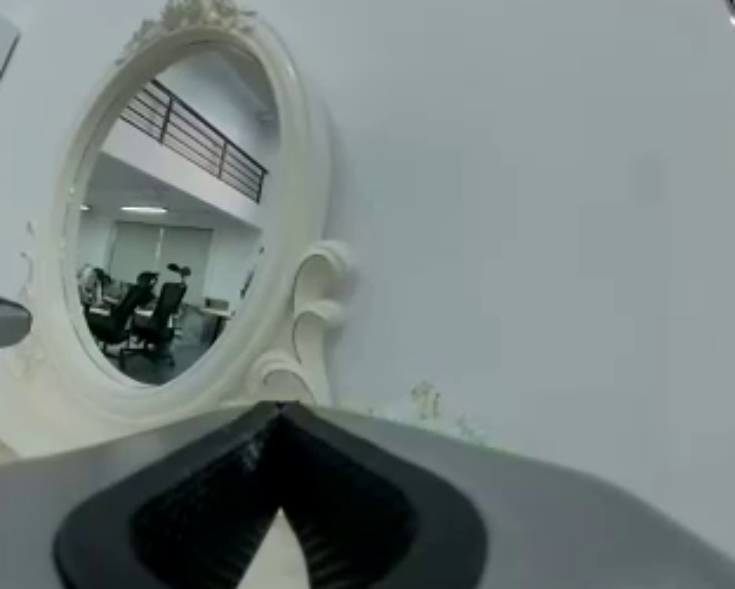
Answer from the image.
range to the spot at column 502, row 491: 7.2cm
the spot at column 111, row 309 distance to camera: 49.6cm
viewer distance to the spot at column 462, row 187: 41.8cm
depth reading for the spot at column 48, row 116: 57.0cm
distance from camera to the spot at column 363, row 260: 43.4cm
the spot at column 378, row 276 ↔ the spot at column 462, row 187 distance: 14.8cm
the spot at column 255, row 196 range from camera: 44.7cm
